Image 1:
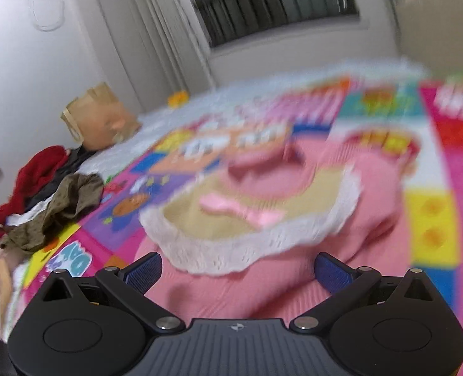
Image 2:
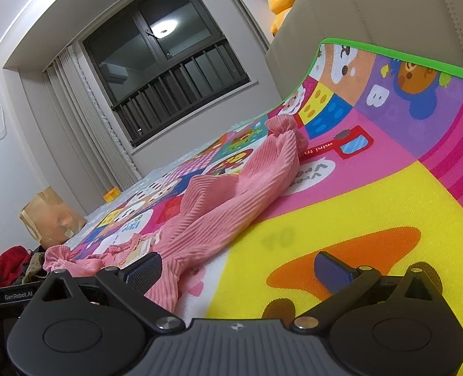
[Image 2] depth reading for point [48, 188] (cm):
107.4
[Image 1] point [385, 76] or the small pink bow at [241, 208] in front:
small pink bow at [241, 208]
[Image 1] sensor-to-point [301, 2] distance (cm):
146.0
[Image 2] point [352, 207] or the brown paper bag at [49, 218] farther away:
brown paper bag at [49, 218]
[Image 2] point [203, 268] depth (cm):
19.4
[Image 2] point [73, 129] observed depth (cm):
210.4
